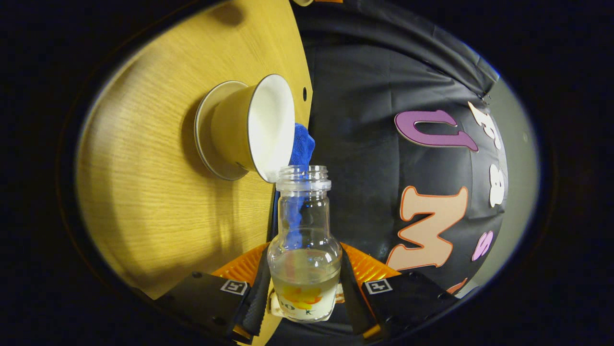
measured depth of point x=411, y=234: 41.3 cm
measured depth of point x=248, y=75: 17.4 cm
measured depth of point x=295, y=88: 39.4 cm
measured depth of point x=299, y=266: 9.1 cm
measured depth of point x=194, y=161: 11.5 cm
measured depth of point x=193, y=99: 9.9 cm
